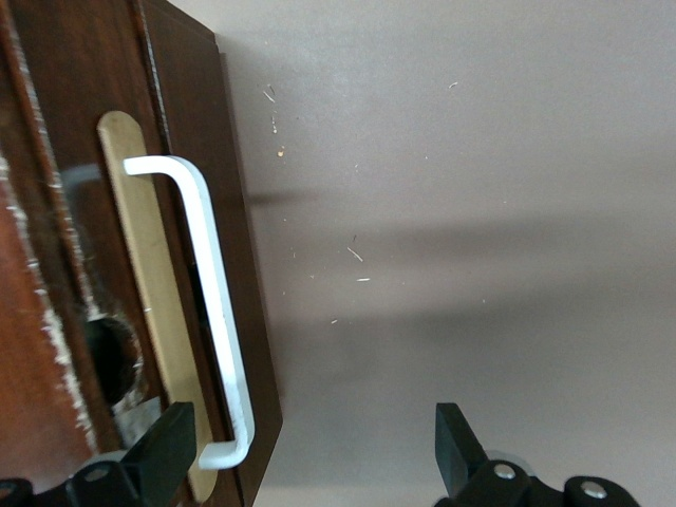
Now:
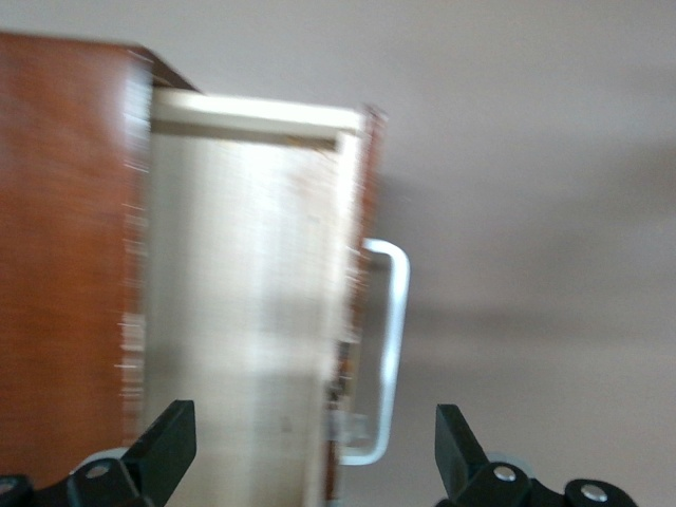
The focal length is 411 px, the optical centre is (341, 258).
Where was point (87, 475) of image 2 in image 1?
on the gripper
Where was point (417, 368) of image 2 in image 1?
[499, 307]
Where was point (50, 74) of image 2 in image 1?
out of view
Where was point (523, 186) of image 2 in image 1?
[628, 18]
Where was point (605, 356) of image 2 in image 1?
out of view
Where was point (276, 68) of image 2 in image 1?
out of view
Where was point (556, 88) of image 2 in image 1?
out of view
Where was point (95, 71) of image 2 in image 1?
out of view
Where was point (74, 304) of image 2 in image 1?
out of view
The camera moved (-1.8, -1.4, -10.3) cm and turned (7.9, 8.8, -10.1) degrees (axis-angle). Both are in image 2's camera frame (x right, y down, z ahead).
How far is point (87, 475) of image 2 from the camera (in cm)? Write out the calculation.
Match in image 1: it moves with the camera, so can't triangulate
Depth by eye ≈ 10.3 cm
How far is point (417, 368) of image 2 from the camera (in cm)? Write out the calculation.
Match in image 1: (499, 307)
Lens distortion: small
Without the rotation = (499, 307) rotated by (-7.9, -8.8, 10.1) degrees = (418, 384)
Parallax in y = 384 - 368 = 16 px
Pixels from centre = 384 - 258 = 126 px
Depth = (focal length · move down - pixels from centre · move ahead) / parallax = (411 · (-1.4) - 126 · (-10.3)) / 16 = (-575.4 - (-1297.8)) / 16 = 722.4 / 16 = 45.1 cm
